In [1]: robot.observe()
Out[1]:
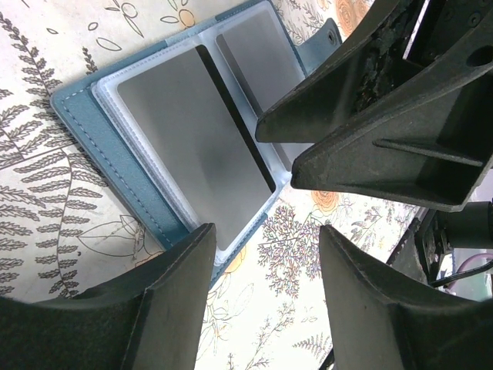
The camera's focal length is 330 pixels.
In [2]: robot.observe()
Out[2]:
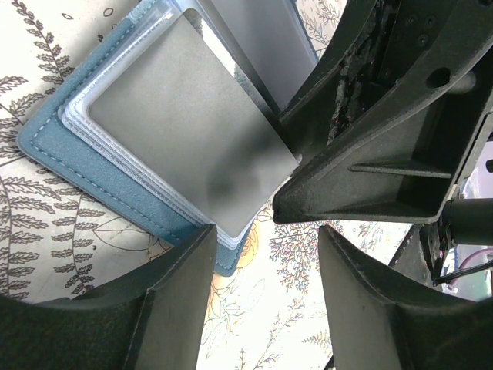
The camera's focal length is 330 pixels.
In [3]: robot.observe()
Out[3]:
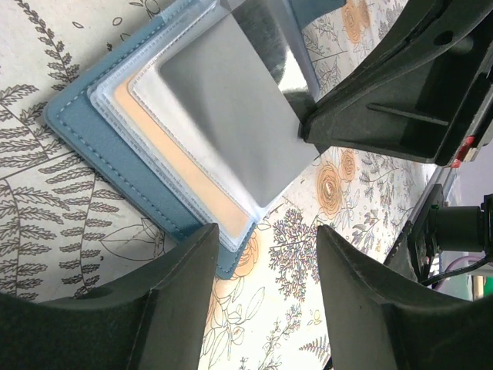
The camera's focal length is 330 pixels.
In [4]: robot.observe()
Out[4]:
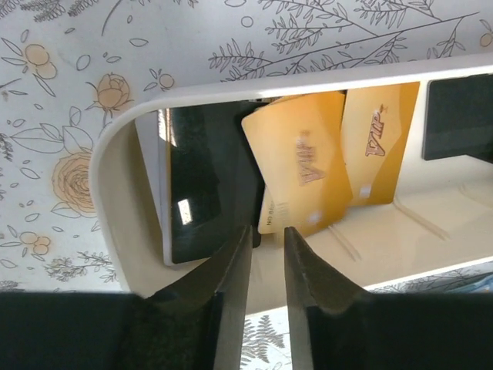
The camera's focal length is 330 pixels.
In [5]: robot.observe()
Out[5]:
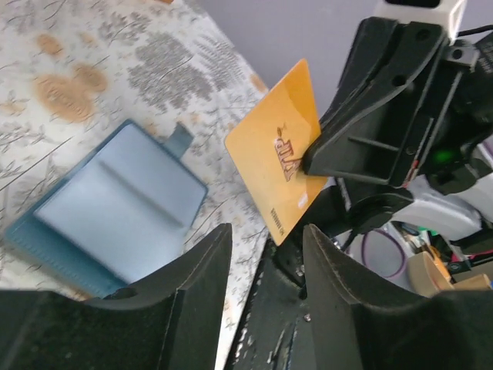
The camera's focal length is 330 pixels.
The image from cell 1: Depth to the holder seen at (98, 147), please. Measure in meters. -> 0.126
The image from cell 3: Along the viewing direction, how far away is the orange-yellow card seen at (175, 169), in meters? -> 0.134
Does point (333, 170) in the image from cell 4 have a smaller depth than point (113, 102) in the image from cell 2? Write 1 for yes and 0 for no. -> 0
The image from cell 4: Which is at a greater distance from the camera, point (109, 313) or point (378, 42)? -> point (378, 42)
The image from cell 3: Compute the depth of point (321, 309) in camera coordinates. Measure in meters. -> 0.229
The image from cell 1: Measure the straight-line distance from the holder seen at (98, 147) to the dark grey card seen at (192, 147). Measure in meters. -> 0.040
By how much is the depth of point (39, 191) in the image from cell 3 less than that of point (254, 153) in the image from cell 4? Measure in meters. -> 0.064
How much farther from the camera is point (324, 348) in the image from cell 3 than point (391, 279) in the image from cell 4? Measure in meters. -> 0.070
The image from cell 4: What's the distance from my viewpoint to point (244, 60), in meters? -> 0.189
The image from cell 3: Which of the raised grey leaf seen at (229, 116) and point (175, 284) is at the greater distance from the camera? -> raised grey leaf seen at (229, 116)
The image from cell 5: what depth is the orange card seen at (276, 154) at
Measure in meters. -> 0.150
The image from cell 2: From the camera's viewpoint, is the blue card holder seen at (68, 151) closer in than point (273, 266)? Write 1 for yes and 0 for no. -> 1
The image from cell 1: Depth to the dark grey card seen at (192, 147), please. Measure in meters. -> 0.153
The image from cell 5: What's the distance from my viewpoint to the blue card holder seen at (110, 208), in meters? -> 0.253
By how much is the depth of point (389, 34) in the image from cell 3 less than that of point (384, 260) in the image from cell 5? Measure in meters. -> 0.461
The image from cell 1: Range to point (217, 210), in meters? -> 0.160
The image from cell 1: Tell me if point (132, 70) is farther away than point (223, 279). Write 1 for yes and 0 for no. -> 0
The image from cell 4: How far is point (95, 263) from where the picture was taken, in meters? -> 0.222
